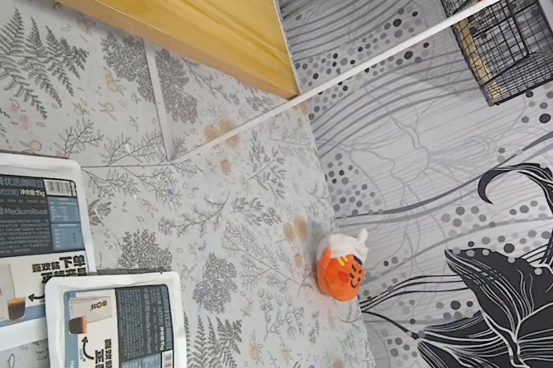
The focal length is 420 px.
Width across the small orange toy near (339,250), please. 7.0 cm
